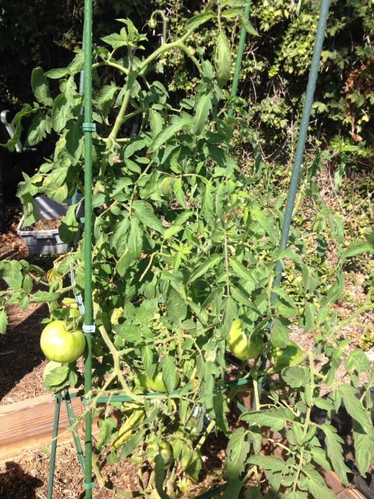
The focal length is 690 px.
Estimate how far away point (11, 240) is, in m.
3.592
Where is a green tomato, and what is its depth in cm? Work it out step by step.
Location: (61, 343)
Opposite edges: (42, 333), (82, 352)
Span in the image = sqrt((82 - 42)^2 + (352 - 333)^2) = 44 px
Real span ≈ 7.7 cm
Distance = focal length * real span / span in the image = 690 * 7.7 / 44 = 120.8 cm
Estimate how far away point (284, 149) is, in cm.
366.8
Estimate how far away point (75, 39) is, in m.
3.860
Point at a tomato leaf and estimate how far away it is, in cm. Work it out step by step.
Location: (168, 372)
Opposite edges: (167, 355), (170, 392)
Span in the image = sqrt((170 - 167)^2 + (392 - 355)^2) = 37 px
Real span ≈ 6.3 cm
Distance = focal length * real span / span in the image = 690 * 6.3 / 37 = 117.5 cm
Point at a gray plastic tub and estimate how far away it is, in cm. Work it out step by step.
Location: (45, 236)
Opposite edges: (36, 253), (54, 201)
Span in the image = sqrt((54 - 36)^2 + (253 - 201)^2) = 55 px
Real span ≈ 25.4 cm
Distance = focal length * real span / span in the image = 690 * 25.4 / 55 = 318.7 cm
